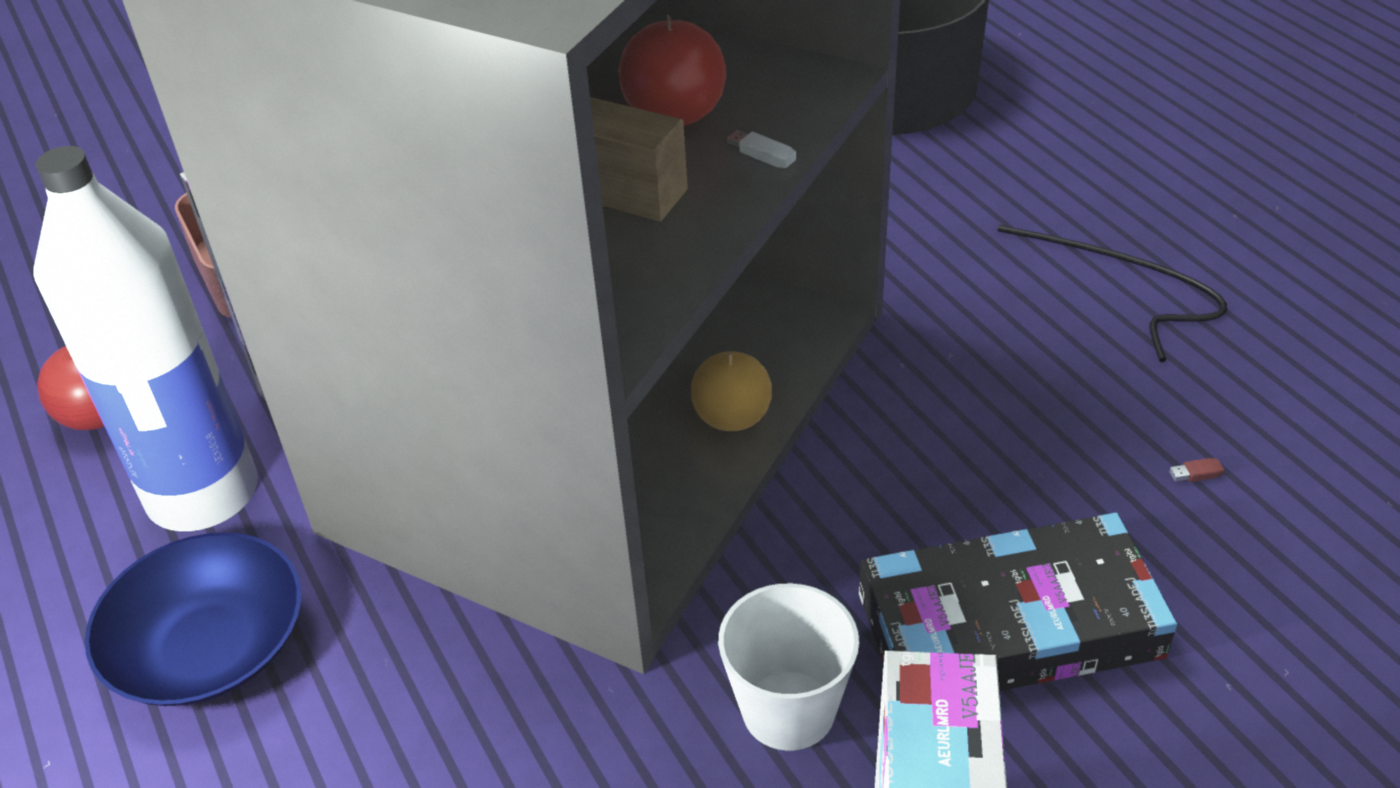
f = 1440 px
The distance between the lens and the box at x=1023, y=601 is thirty-eight inches.
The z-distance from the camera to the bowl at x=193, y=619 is forty-one inches.
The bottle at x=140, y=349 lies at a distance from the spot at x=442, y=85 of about fifteen inches.
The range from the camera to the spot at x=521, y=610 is forty inches.
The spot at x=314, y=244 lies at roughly thirty-three inches from the camera.
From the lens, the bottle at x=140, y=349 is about thirty-eight inches away.
